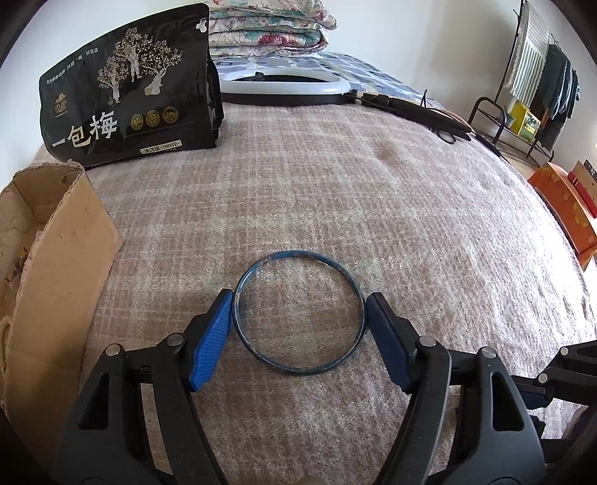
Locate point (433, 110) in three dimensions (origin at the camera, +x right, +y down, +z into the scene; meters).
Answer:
(0.279, -0.261, 0.369)

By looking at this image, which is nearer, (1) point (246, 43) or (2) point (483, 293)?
(2) point (483, 293)

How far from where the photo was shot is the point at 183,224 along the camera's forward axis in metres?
0.14

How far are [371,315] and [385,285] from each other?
26 mm

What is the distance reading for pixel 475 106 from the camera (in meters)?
1.18

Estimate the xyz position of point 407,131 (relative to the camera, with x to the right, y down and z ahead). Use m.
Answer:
(0.153, -0.146, 0.277)

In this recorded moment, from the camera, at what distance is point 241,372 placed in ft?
0.29

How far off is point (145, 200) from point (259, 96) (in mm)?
211

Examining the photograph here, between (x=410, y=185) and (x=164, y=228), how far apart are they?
205 millimetres

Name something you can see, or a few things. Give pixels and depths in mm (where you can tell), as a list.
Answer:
- plaid blanket [373, 209]: 164 mm
- blue bangle [299, 312]

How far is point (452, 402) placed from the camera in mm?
79

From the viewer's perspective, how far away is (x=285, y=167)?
0.614ft

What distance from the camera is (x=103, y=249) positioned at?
102mm

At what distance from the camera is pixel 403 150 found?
0.23 meters

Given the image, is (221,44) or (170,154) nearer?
(170,154)

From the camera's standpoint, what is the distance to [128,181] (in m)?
0.17

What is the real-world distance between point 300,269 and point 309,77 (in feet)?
1.50

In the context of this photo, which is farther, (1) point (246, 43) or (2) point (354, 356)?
(1) point (246, 43)
